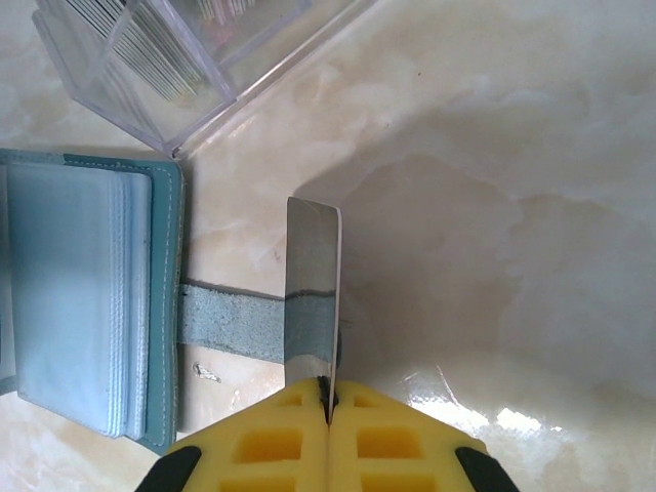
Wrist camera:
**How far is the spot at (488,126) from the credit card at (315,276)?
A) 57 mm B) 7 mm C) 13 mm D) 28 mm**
A) 57 mm

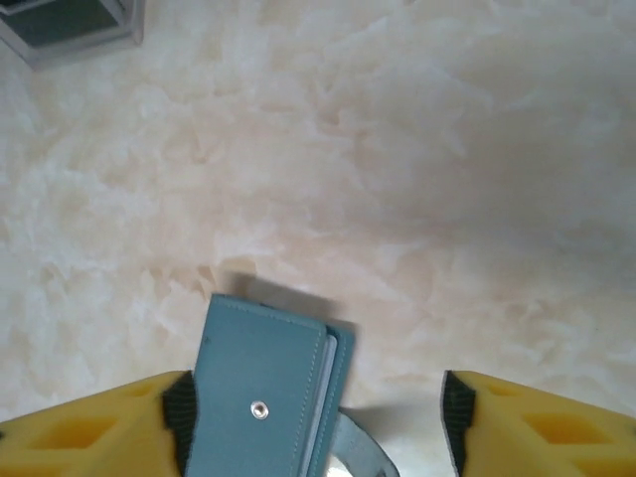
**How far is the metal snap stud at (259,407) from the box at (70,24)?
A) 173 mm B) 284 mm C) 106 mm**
B) 284 mm

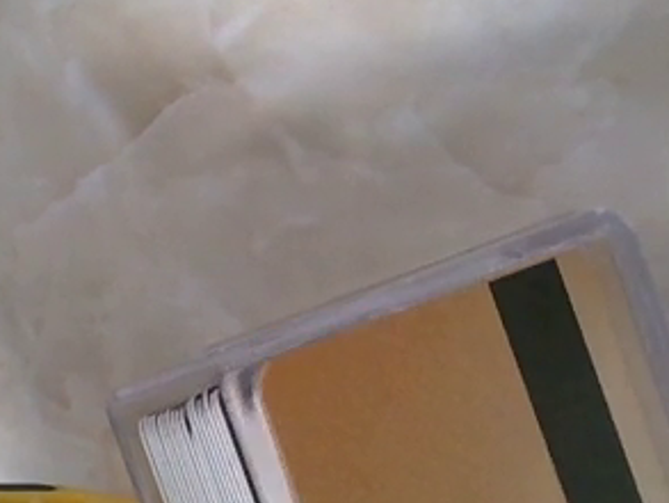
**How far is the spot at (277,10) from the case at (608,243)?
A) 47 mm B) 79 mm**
B) 79 mm

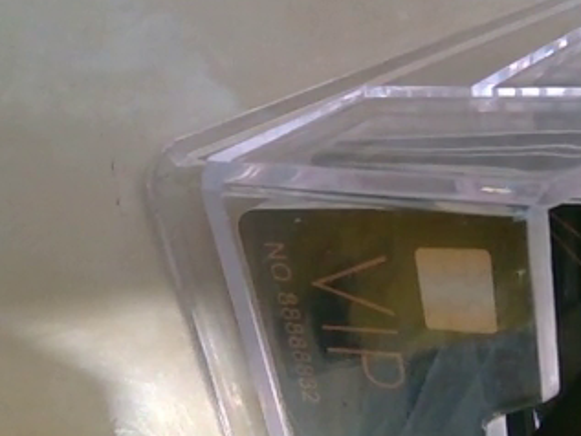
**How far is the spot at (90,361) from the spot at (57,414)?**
8 mm

